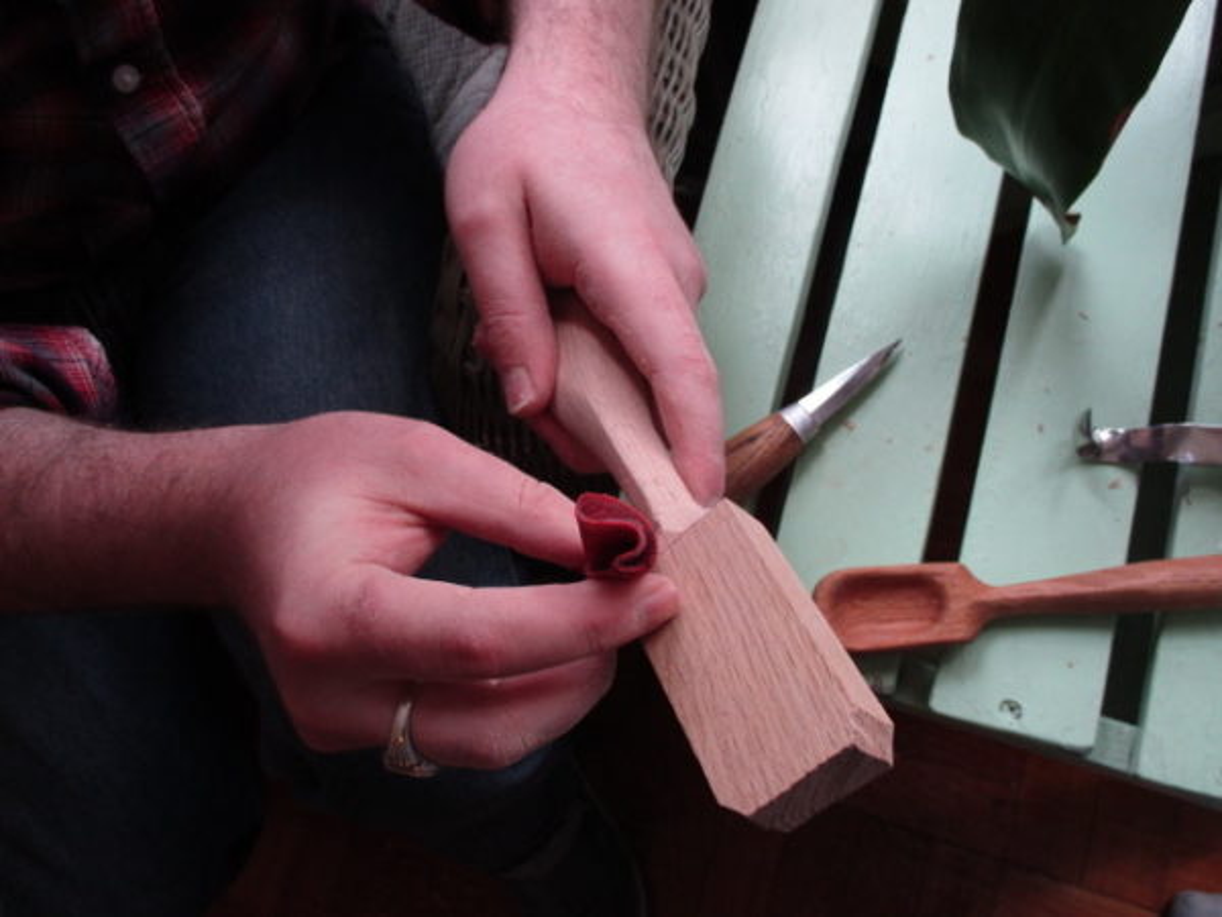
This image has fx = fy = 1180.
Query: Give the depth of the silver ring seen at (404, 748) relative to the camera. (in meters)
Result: 0.377 m.
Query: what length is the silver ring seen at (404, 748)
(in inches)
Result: 0.9 in.
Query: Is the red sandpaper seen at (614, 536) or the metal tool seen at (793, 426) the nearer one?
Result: The red sandpaper.
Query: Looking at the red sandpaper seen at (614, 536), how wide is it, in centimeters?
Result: 2.3 cm.
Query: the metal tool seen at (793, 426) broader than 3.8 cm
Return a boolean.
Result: False
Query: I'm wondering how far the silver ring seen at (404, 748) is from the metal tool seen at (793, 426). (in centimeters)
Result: 20.3 cm.
